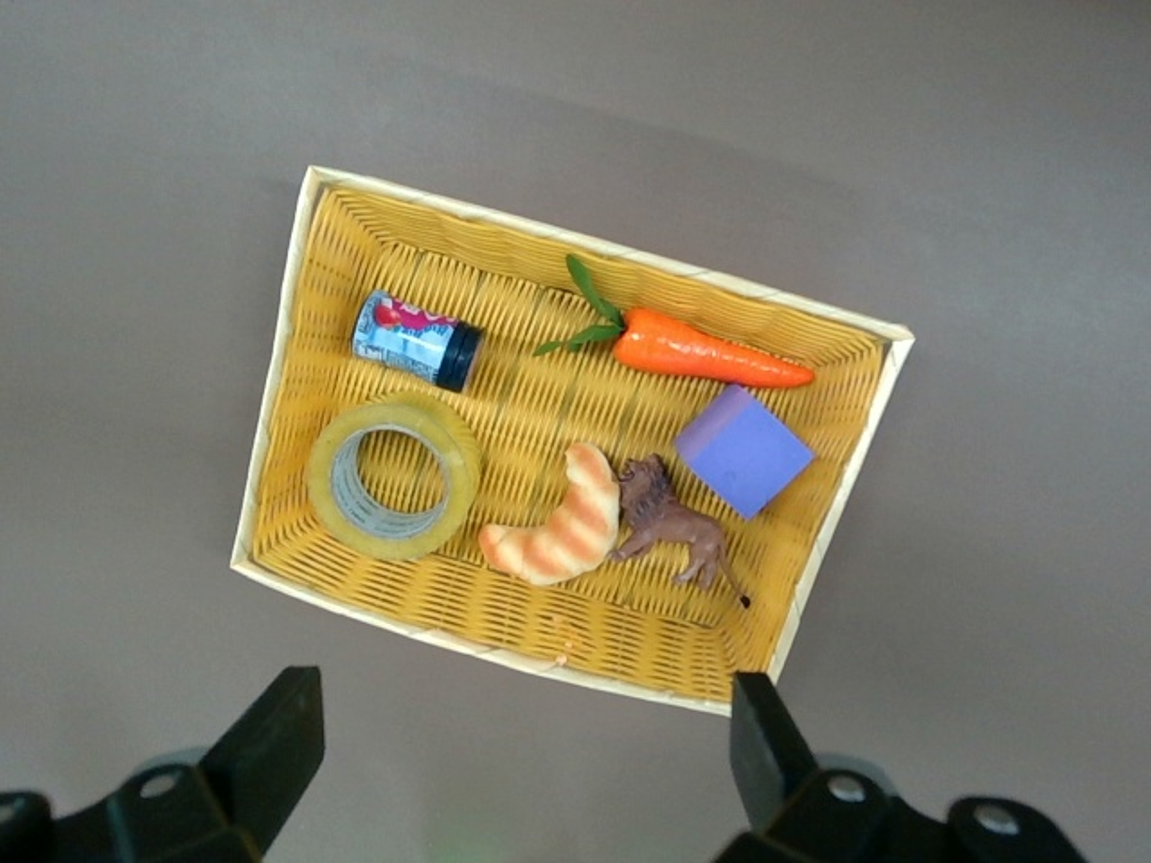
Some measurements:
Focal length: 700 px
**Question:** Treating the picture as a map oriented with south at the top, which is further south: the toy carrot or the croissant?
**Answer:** the toy carrot

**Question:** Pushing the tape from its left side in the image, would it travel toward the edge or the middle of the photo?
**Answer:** the middle

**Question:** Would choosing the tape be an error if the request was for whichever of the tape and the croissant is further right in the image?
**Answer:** yes

